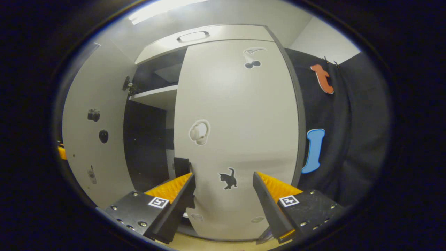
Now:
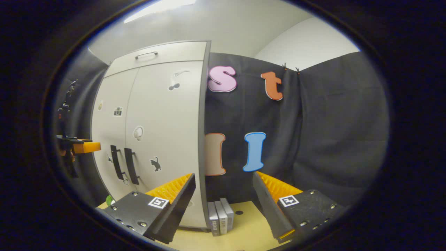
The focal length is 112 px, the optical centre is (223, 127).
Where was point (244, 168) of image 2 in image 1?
[303, 169]
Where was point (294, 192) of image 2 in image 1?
on the gripper
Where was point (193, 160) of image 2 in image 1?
[289, 168]
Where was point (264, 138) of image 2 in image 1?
[324, 135]
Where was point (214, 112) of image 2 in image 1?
hidden
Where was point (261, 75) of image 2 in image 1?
[311, 67]
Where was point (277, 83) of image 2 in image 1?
[326, 77]
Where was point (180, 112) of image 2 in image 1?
[272, 99]
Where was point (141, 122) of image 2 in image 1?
[206, 114]
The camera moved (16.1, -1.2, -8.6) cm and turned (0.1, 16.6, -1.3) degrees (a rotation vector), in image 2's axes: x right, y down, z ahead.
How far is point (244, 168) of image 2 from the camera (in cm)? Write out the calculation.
In image 1: (303, 169)
Lens distortion: too large to triangulate
Depth by eye ~ 69.7 cm
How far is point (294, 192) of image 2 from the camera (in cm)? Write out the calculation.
In image 1: it moves with the camera, so can't triangulate
Depth by eye ~ 7.7 cm
